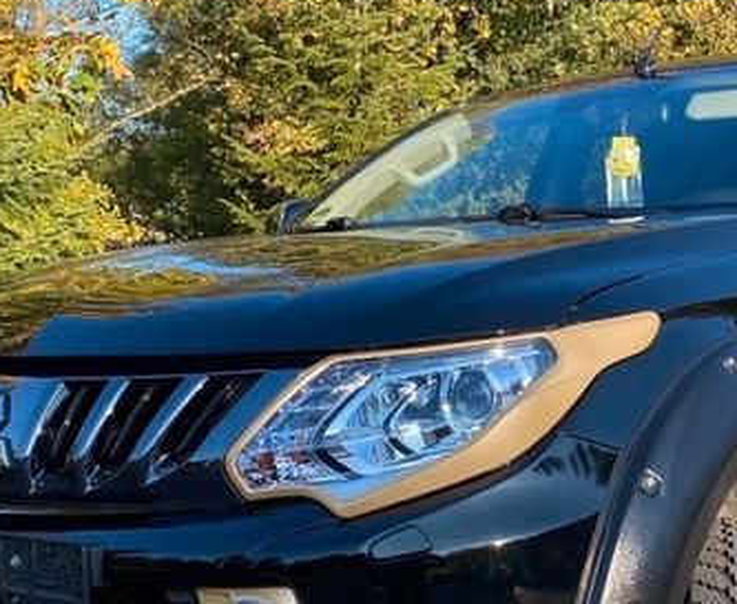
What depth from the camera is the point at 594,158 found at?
11.7 feet

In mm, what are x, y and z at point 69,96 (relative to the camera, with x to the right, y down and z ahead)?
(-1820, -1247, 8875)

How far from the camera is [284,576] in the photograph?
2080mm

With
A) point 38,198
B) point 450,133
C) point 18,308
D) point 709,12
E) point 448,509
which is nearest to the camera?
point 448,509

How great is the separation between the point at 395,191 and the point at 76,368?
1.69 metres

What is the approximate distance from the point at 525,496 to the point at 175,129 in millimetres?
22771

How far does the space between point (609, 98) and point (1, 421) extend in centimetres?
202

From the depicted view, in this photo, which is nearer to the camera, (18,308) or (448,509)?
(448,509)

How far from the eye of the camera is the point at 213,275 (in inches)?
106

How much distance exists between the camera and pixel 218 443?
2176 mm

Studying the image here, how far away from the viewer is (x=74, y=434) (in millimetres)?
2322

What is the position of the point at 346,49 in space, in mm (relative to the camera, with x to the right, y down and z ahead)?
(-254, -3017, 17303)

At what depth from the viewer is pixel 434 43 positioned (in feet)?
59.2

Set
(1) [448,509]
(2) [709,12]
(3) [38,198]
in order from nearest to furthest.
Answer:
1. (1) [448,509]
2. (3) [38,198]
3. (2) [709,12]

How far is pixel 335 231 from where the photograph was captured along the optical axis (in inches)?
144

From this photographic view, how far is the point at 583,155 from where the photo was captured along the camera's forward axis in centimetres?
361

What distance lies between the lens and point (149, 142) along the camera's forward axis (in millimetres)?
25977

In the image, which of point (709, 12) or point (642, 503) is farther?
point (709, 12)

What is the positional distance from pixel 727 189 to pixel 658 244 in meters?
0.70

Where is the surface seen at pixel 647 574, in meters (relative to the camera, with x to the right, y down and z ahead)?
(0.43, 0.42, 2.15)

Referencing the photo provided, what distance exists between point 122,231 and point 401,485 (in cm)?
1187

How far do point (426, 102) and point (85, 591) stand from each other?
1534cm

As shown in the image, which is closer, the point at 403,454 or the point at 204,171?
the point at 403,454
